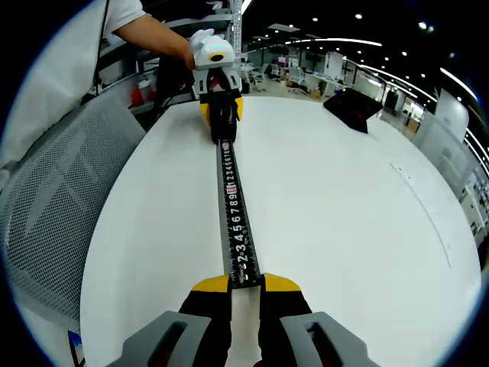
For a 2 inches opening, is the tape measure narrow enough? Yes
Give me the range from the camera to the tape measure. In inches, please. About 5 inches
